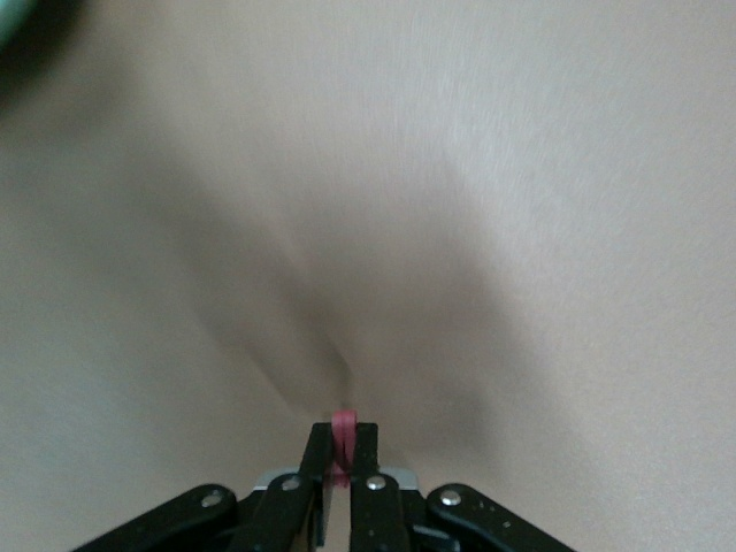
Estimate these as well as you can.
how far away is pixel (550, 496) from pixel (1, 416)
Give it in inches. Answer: 9.2 inches.
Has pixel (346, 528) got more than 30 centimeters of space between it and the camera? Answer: No.
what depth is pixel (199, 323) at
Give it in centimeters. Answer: 17.6 centimeters.
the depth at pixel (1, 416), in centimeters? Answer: 19.6 centimeters.
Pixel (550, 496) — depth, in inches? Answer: 6.7 inches.
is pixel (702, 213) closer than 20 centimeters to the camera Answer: Yes.
